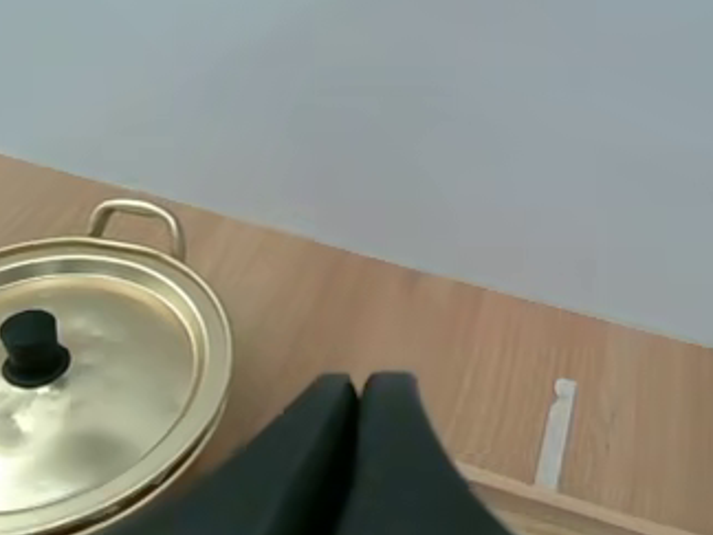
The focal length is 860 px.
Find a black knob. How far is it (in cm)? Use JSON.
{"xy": [38, 357], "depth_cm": 36.2}
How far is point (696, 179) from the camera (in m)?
0.471
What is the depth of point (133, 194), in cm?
58.3
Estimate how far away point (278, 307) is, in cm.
52.1
